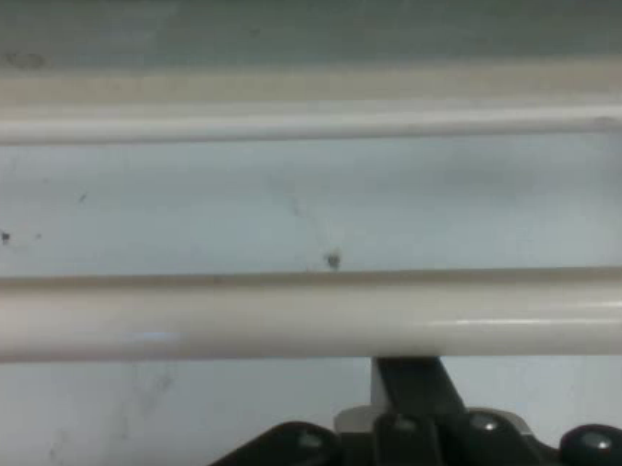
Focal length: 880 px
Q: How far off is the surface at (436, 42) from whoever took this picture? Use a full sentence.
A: Seen from the camera, the surface at (436, 42) lies at a depth of 42 cm.
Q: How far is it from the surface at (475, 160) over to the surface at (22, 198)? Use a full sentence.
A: The estimated distance from the surface at (22, 198) to the surface at (475, 160) is 19 cm.
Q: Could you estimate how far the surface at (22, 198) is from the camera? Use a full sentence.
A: The picture puts the surface at (22, 198) at a depth of 36 cm.
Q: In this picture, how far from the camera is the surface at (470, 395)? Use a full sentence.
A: From the viewpoint of this photo, the surface at (470, 395) is 32 cm away.
